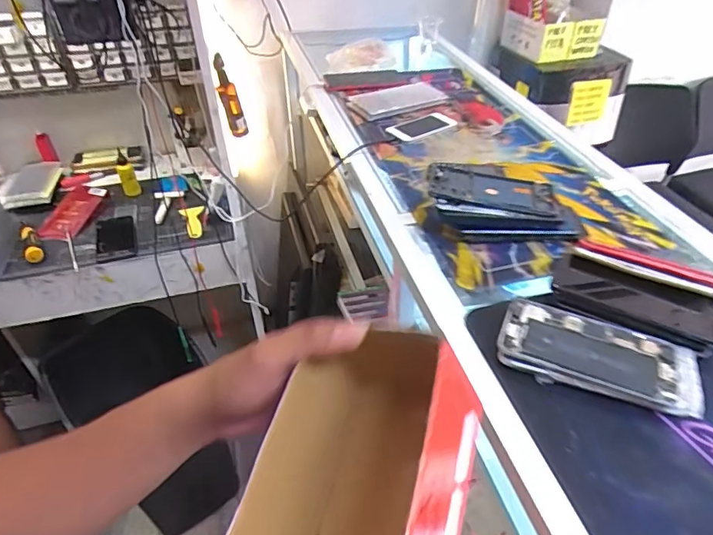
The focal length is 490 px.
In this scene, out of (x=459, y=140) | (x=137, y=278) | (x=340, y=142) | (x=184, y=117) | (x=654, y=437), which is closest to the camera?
(x=654, y=437)

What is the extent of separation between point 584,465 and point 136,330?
1271 mm

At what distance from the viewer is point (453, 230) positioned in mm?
597

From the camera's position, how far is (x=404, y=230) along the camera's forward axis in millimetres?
634

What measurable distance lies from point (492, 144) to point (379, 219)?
0.939 feet

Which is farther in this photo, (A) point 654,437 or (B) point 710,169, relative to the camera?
(B) point 710,169

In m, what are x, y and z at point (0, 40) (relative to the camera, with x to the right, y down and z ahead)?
(-0.709, -0.455, 1.043)

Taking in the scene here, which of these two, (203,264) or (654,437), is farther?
(203,264)

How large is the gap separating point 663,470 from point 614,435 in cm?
4.2

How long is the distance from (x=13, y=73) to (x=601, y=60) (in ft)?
4.69

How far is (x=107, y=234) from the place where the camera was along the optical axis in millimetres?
1142

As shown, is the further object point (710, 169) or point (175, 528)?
point (710, 169)

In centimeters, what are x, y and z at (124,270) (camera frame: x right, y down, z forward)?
(-46.9, 0.5, 104.1)

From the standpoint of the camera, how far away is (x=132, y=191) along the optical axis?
1.23 meters

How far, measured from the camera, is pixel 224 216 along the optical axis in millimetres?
1078

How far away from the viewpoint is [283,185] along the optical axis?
57.74 inches

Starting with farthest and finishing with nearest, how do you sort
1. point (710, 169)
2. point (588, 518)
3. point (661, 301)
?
1. point (710, 169)
2. point (661, 301)
3. point (588, 518)

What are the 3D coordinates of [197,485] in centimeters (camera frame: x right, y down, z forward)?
(-36.3, 50.0, 116.3)

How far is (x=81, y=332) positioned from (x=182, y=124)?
640 mm

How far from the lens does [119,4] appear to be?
839 mm

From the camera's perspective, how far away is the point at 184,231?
42.87 inches

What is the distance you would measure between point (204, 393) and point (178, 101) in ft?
3.47

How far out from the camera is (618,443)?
1.293ft
